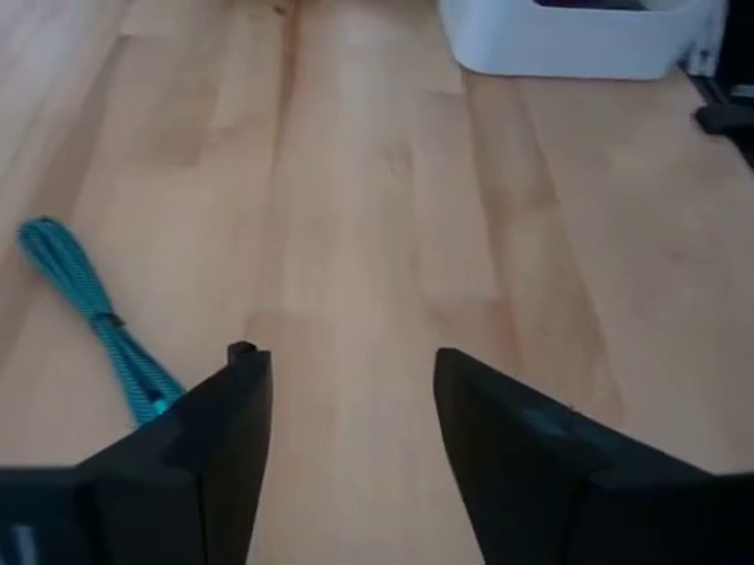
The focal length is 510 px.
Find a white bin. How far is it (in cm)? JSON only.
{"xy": [512, 36], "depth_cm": 37.5}
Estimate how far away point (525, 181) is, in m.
0.34
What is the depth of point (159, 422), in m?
0.07
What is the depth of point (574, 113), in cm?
38.1
